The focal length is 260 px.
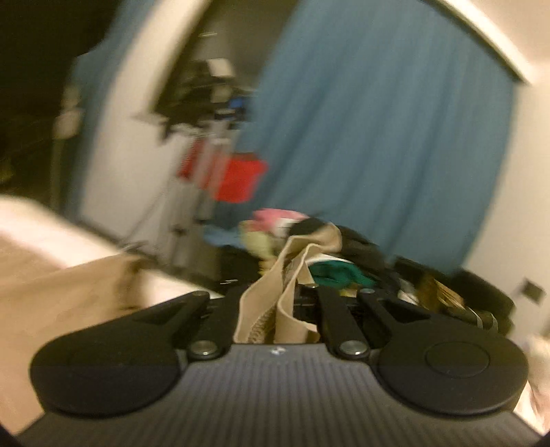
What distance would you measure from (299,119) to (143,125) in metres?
0.98

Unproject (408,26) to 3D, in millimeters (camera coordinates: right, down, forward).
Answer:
(879, -1291, 1219)

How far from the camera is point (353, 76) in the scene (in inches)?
51.05

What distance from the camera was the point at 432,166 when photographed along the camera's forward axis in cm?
141.1

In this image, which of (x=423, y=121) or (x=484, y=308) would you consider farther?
(x=423, y=121)

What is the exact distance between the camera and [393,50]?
1.26 metres

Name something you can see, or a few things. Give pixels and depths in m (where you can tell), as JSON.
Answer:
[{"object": "teal curtain", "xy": [378, 138], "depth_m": 1.377}, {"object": "tan shirt", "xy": [292, 275]}]

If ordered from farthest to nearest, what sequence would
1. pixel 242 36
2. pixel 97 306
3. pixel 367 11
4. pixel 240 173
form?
1. pixel 242 36
2. pixel 367 11
3. pixel 240 173
4. pixel 97 306

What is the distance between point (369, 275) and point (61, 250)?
105.4cm

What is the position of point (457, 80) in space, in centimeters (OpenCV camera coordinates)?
(125.8, -96.2, 129.5)

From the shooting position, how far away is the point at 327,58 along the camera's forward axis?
1271 millimetres

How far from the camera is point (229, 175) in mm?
1010

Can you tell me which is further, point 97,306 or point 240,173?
point 240,173

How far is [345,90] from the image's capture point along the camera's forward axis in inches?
51.75

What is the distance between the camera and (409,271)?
1409 mm

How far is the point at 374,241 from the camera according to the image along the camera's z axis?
1493mm

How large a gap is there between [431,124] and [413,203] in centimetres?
53.3

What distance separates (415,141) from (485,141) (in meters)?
0.68
